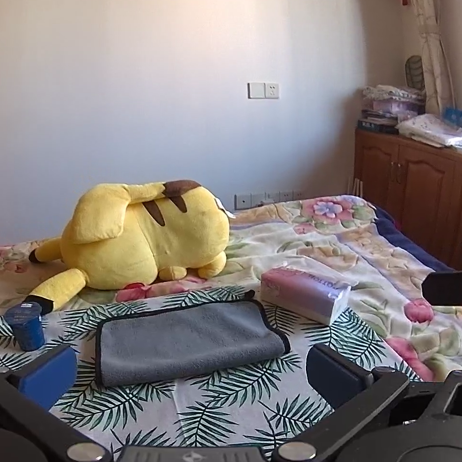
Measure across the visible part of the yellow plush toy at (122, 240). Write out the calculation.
Actual size ≈ 22.3 cm
Endpoints: (111, 183), (132, 284)
Apparent size = √((132 - 111)² + (284 - 183)²) = 103 px
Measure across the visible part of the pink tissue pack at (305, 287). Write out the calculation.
Actual size ≈ 7.8 cm
Endpoints: (297, 313), (310, 272)
Apparent size = √((310 - 297)² + (313 - 272)²) = 43 px
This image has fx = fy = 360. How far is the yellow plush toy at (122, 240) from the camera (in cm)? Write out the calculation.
Depth = focal length × actual size / apparent size = 360 × 22.3 / 103 = 77.9 cm
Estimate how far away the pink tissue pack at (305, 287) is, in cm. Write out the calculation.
Depth = focal length × actual size / apparent size = 360 × 7.8 / 43 = 65.3 cm
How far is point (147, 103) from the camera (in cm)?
157.3
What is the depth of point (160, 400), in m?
0.459
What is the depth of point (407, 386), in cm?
8.2
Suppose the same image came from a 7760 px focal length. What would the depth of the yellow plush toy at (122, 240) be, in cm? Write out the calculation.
Depth = focal length × actual size / apparent size = 7760 × 22.3 / 103 = 1680.1 cm
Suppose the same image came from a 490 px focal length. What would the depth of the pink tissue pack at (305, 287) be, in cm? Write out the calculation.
Depth = focal length × actual size / apparent size = 490 × 7.8 / 43 = 88.9 cm
